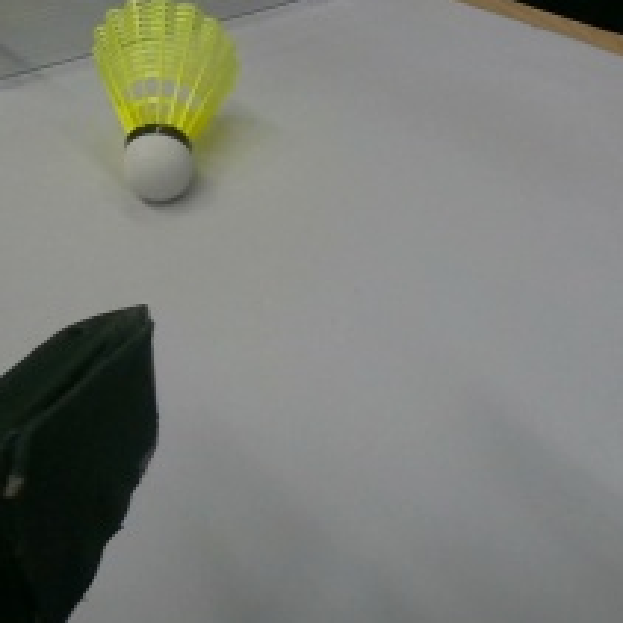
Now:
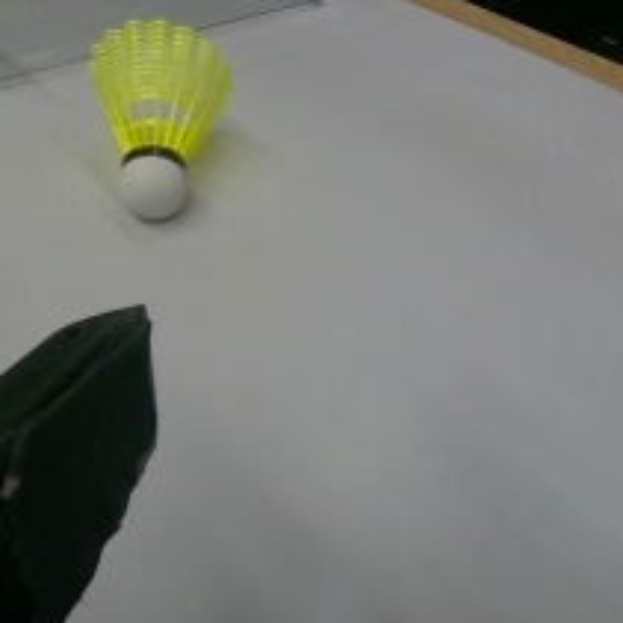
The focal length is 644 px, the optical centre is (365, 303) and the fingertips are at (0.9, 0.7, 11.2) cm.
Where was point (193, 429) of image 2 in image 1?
[197, 424]
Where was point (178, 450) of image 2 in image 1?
[181, 446]
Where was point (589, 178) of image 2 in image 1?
[619, 149]
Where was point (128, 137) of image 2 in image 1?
[131, 117]
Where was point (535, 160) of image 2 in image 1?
[562, 134]
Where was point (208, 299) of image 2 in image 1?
[214, 280]
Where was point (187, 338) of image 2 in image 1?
[191, 323]
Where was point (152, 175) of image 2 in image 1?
[155, 154]
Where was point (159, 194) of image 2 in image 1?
[164, 175]
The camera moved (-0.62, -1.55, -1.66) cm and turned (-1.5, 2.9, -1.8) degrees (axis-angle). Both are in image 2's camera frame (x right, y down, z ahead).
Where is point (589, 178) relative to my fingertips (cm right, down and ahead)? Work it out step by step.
Match in image 1: (619, 149)
Lens distortion: small
Corrected for the turn = (619, 149) rotated by (1.5, -2.9, 1.8) degrees = (588, 142)
Parallax in y = 142 - 178 = -36 px
Pixels from centre = 142 - 303 = -161 px
Depth = (focal length × move down - pixels from centre × move ahead) / parallax = (644 × (-1.55) - (-161) × (-1.66)) / (-36) = (-998.2 - 267.26) / (-36) = -1265.46 / (-36) = 35.2 cm
Right of the camera = (x - centre x) × depth / focal length = (589 - 365) × 35.2 / 644 = 12.2 cm
Down from the camera = (y - centre y) × depth / focal length = (178 - 303) × 35.2 / 644 = -6.8 cm
From the fingertips = (right, down, depth) - fingertips = (12.2, -6.8, 35.2) - (0.9, 0.7, 11.2) = (11.3, -7.5, 24.0) cm
Would closing now pinch that exact spot? no
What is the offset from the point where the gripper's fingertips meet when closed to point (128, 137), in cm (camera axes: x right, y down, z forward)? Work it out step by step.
Match in image 1: (131, 117)
Lens distortion: small
Corrected for the turn = (131, 117) rotated by (1.5, -2.9, 1.8) degrees = (98, 87)
Parallax in y = 87 - 137 = -50 px
Pixels from centre = 87 - 303 = -216 px
Depth = (focal length × move down - pixels from centre × move ahead) / parallax = (644 × (-1.55) - (-216) × (-1.66)) / (-50) = (-998.2 - 358.56) / (-50) = -1356.76 / (-50) = 27.1 cm
Right of the camera = (x - centre x) × depth / focal length = (128 - 365) × 27.1 / 644 = -10.0 cm
Down from the camera = (y - centre y) × depth / focal length = (137 - 303) × 27.1 / 644 = -7.0 cm
From the fingertips = (right, down, depth) - fingertips = (-10.0, -7.0, 27.1) - (0.9, 0.7, 11.2) = (-10.9, -7.7, 15.9) cm
Would closing now pinch that exact spot? no
